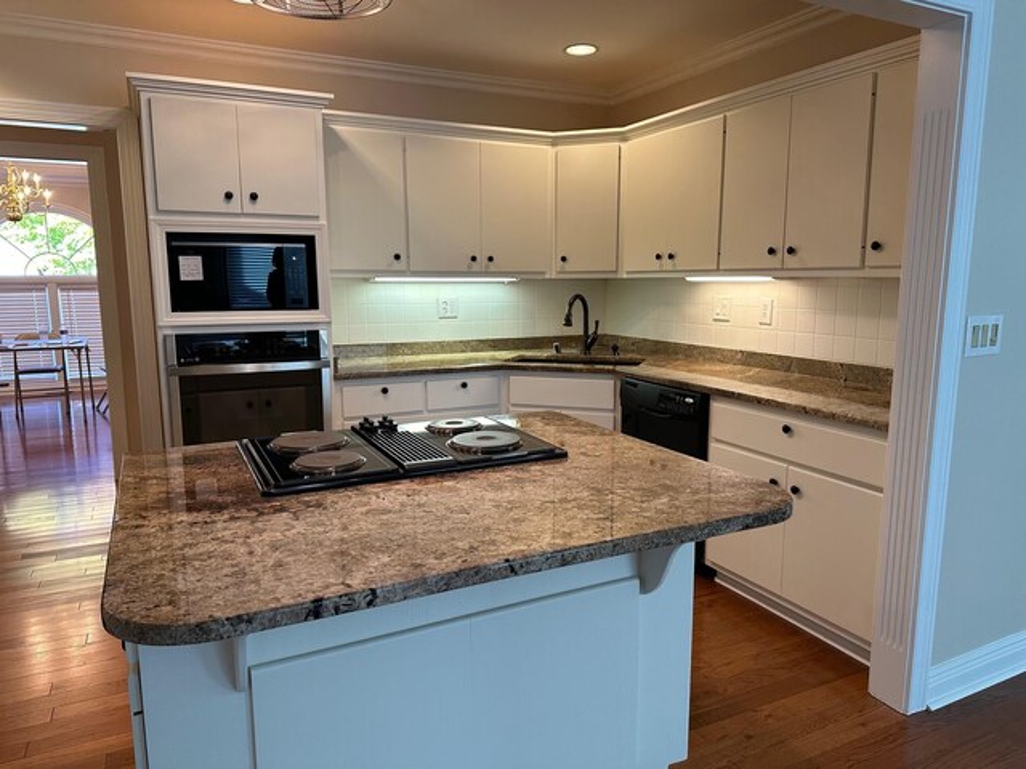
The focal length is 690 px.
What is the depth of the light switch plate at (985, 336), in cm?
210.5
